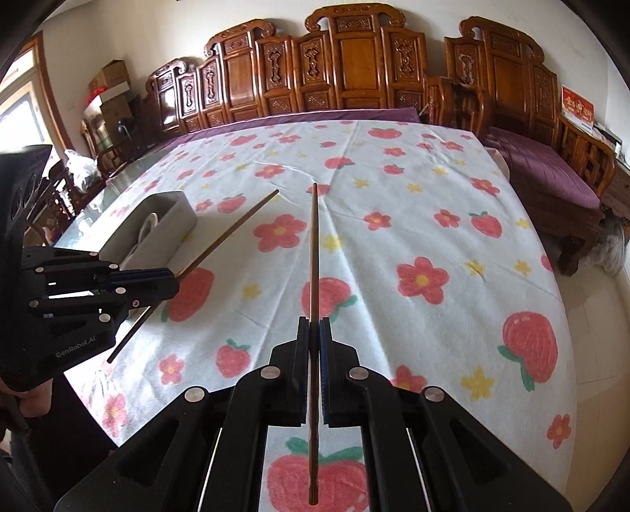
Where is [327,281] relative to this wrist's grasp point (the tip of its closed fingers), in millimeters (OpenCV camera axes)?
(12, -21, 113)

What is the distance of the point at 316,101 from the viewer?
42.89 inches

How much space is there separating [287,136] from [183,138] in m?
1.24

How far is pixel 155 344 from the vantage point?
218 millimetres

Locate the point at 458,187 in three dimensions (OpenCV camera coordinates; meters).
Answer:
(0.229, -0.124, 0.319)

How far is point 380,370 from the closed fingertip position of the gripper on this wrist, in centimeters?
8.4

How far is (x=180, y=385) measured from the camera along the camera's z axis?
18.5cm

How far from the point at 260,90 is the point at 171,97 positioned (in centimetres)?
80.6

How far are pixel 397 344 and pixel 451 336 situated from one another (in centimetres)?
5.1

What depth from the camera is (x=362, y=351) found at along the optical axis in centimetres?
19.0

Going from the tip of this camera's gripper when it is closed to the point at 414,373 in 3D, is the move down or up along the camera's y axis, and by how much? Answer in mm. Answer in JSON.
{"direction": "down", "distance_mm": 49}

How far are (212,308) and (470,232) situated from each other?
1.033 ft

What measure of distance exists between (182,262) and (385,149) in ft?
1.36

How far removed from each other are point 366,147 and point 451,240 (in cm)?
28.9

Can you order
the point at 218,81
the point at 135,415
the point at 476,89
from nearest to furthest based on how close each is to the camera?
the point at 135,415, the point at 476,89, the point at 218,81

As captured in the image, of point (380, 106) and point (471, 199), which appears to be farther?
point (380, 106)

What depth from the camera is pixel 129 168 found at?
31.50 inches

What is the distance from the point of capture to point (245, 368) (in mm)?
193

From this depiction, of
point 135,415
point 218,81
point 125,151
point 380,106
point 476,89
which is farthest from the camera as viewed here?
point 125,151

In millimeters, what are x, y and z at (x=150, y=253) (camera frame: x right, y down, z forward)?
(-216, -16, 268)

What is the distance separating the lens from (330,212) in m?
0.31

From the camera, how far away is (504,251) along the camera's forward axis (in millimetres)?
227

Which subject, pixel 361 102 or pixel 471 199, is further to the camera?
pixel 361 102

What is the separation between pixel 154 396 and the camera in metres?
0.18

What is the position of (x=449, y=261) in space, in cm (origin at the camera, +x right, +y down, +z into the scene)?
(14.7, -0.4, 23.3)

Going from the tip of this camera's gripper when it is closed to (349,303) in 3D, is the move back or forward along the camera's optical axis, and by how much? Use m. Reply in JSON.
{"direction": "forward", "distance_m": 0.092}
